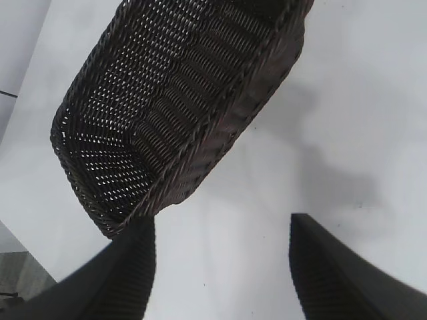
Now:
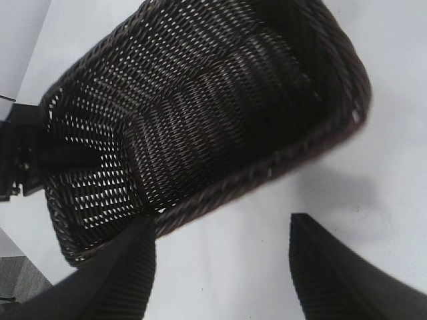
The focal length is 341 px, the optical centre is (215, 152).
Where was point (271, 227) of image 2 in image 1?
[273, 223]
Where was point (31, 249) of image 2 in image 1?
[34, 244]
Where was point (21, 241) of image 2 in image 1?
[23, 236]
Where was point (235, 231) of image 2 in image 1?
[236, 228]
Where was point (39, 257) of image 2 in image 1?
[42, 252]
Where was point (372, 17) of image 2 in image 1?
[375, 12]
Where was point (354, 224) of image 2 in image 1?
[356, 221]
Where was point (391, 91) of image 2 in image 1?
[394, 87]
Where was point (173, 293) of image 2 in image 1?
[174, 289]
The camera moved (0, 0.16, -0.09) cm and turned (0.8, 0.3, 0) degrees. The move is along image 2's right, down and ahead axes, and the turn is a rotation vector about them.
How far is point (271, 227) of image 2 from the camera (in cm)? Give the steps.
In image 1: (273, 223)
Lens distortion: small
With the camera's turn undone = (273, 223) rotated by (-0.8, -0.3, 0) degrees = (271, 228)
Parallax in y = 228 - 227 = 1 px, too small to triangulate
Depth ≈ 34.0 cm
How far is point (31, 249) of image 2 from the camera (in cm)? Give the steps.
In image 1: (34, 244)
Lens distortion: small
With the camera's turn undone = (34, 244) rotated by (-0.8, -0.3, 0) degrees = (31, 249)
Parallax in x = 31 - 31 = 0 px, too small to triangulate
Depth ≈ 51.4 cm
